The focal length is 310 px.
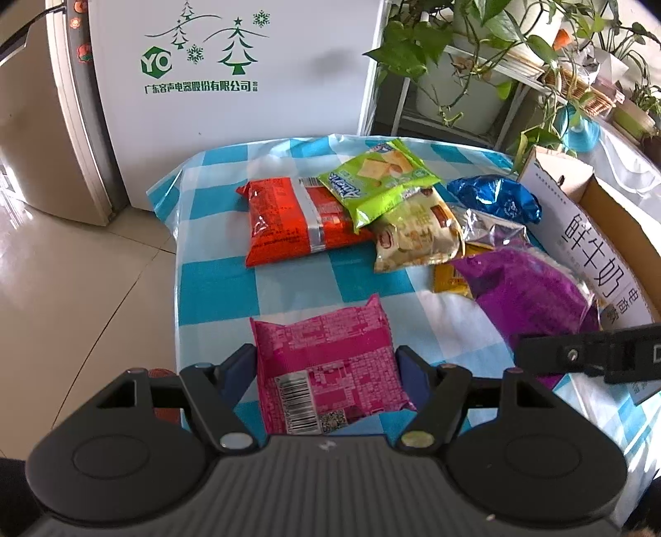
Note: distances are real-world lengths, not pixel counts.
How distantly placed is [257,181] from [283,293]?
0.338 feet

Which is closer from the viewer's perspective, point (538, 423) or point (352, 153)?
point (538, 423)

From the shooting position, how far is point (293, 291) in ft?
0.69

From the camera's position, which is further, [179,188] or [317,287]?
[179,188]

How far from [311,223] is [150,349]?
41.9 centimetres

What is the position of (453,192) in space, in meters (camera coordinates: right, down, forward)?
(0.131, -0.089, 0.293)

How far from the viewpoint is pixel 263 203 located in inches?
8.82

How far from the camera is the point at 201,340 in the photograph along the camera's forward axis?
7.08 inches

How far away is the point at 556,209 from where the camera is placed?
251 millimetres

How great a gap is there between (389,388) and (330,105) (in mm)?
380

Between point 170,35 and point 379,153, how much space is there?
1.283 feet

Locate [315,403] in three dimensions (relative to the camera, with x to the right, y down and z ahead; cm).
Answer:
(-0.5, 5.6, 13.0)

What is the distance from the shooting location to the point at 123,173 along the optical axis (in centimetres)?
55.3

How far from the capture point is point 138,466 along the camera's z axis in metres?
0.04

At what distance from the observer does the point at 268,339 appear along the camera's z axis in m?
0.14

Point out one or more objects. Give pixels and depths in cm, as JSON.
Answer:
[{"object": "blue foil bag", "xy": [496, 198], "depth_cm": 24.9}, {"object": "green tree logo", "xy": [238, 70], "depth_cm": 35.2}, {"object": "checked tablecloth", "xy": [215, 281], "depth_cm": 20.9}, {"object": "pink snack packet", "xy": [326, 343], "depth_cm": 14.2}, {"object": "rack", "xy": [500, 67], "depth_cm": 29.7}, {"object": "red packet", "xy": [285, 219], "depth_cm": 21.5}]

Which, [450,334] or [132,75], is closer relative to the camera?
[450,334]

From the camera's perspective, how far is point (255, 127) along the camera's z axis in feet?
1.39
